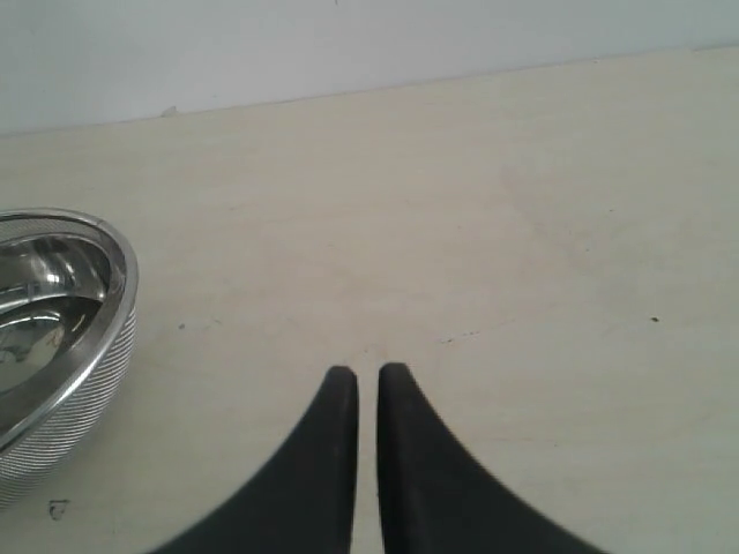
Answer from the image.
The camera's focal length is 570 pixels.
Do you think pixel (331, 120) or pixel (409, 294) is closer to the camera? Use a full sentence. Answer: Depth-wise, of pixel (331, 120) and pixel (409, 294), the nearer is pixel (409, 294).
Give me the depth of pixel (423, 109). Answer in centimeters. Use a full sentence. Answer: From the lens, pixel (423, 109) is about 61.6 centimetres away.
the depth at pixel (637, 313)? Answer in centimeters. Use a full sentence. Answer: The photo places pixel (637, 313) at a depth of 35.0 centimetres.
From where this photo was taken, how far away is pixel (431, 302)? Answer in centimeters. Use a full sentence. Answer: In camera coordinates, pixel (431, 302) has a depth of 37.7 centimetres.
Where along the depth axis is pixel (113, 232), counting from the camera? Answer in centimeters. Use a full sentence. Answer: Pixel (113, 232) is at a depth of 34.7 centimetres.
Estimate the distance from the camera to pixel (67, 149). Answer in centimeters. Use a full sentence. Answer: The depth of pixel (67, 149) is 63.6 centimetres.
